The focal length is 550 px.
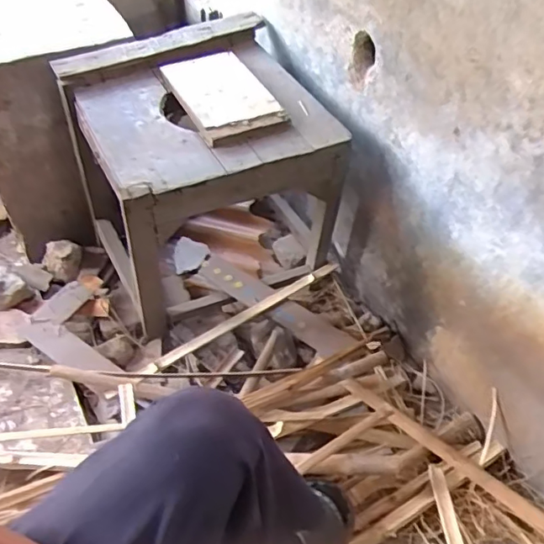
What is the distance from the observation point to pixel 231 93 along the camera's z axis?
995mm

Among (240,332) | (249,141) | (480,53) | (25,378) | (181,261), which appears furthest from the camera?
(181,261)

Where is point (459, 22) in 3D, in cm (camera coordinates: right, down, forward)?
(25.7, -34.4, 76.4)

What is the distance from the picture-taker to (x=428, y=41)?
2.697 ft

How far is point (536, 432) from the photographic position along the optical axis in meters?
0.936

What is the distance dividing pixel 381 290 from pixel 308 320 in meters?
0.168

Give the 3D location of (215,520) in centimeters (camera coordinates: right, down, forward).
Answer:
(-4.8, 21.1, 46.9)

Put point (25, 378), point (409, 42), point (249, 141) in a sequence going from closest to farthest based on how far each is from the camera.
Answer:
point (409, 42), point (249, 141), point (25, 378)

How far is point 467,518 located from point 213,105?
850mm

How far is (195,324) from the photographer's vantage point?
119.7 centimetres

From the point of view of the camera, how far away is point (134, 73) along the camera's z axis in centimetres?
107.2

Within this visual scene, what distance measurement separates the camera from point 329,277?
1260mm

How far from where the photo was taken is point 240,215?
4.541ft

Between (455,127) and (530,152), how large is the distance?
13.6 cm

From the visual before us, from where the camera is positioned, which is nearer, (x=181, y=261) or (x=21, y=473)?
(x=21, y=473)

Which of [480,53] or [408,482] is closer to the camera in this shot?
[480,53]

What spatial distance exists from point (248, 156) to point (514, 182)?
0.414m

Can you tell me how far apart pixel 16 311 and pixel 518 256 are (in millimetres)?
987

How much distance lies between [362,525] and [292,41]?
0.957 m

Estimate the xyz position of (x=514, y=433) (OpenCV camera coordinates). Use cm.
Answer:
(42.4, 28.3, 98.6)

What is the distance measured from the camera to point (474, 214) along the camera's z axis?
88.5 cm

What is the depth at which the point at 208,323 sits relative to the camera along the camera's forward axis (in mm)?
1214
